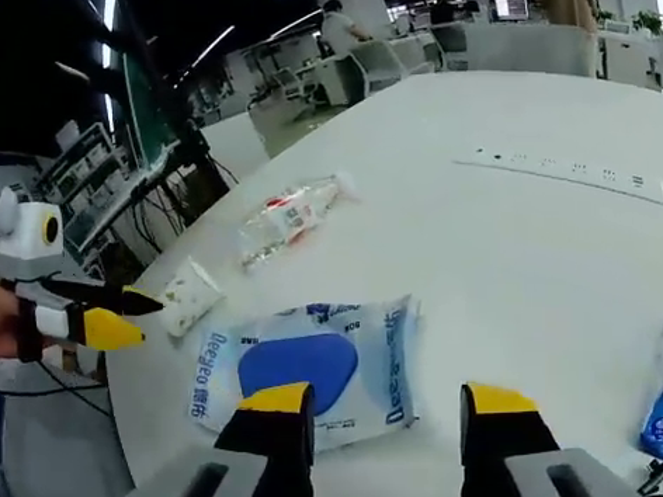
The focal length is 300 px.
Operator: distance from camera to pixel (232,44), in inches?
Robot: 166.7 in
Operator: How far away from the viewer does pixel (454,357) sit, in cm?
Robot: 18.3 cm
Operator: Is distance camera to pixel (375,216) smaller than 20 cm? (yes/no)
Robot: no
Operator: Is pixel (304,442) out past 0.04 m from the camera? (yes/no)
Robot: yes
